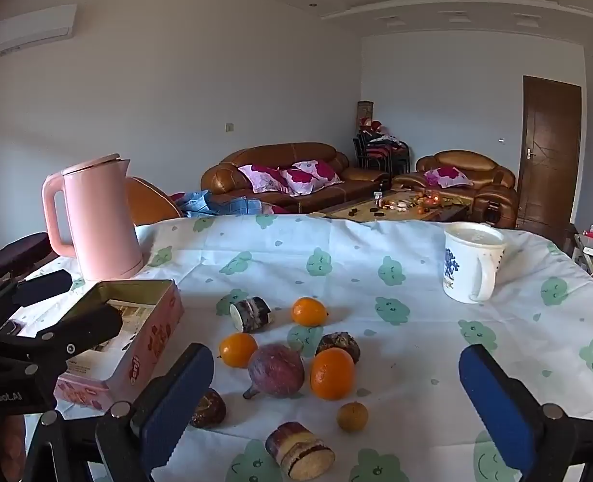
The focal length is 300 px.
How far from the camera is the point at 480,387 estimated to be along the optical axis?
78 mm

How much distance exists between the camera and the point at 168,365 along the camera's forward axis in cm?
29.0

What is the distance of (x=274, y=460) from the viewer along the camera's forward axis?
18.1 centimetres

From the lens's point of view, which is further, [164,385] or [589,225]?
[589,225]

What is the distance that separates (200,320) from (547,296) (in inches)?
18.93

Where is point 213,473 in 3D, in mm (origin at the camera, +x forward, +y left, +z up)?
(171, 72, -175)

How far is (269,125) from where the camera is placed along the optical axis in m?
3.346

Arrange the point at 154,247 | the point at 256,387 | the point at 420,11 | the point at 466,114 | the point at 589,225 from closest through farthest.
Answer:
the point at 256,387 < the point at 154,247 < the point at 589,225 < the point at 420,11 < the point at 466,114

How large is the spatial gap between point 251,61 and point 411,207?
8.010ft

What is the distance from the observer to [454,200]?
2.225 meters

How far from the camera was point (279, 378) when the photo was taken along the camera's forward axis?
226 mm

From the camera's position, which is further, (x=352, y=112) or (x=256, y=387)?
(x=352, y=112)

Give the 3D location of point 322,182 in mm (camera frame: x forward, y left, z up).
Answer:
(3111, -269, 628)

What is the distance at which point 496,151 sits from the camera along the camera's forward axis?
3.270m

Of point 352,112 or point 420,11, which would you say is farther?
point 352,112

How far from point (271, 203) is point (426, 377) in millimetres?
2148

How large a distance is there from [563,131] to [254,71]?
4.012 m

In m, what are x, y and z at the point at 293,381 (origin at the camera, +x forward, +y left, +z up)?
(0.229, 0.005, -0.117)

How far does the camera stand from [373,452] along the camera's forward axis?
181mm

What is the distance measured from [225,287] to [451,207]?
2.168m

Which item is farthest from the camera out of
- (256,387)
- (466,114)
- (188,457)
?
(466,114)

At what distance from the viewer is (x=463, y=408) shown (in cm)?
20.4

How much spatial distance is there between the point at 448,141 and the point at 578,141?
77.45 inches
